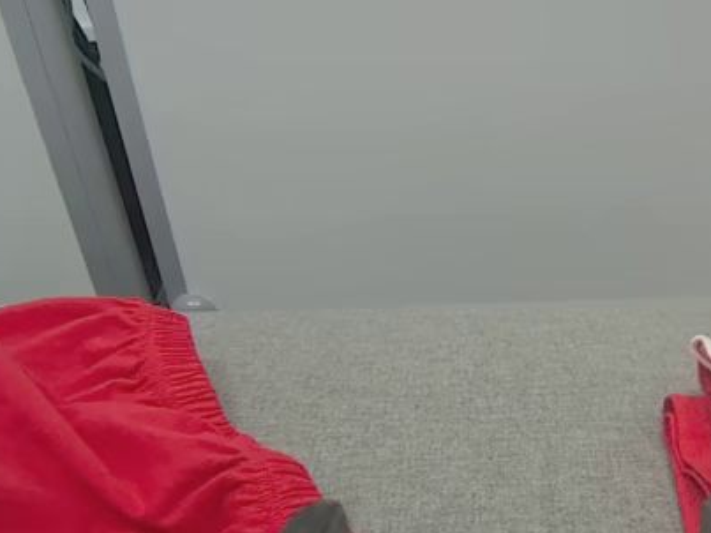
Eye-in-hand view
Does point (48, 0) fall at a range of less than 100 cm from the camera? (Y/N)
Y
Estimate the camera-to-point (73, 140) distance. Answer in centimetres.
67.8 cm
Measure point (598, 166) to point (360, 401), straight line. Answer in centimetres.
36.8 cm
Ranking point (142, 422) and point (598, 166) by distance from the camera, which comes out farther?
point (598, 166)
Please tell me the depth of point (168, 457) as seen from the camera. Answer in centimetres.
22.9 cm
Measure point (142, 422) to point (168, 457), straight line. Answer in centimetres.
1.7 cm
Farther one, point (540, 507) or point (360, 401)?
point (360, 401)
